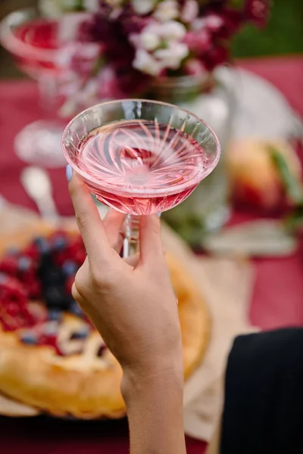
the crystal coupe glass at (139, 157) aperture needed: 10.9cm
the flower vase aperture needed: 8.9cm
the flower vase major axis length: 16.4cm
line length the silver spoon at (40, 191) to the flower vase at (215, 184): 18.9cm
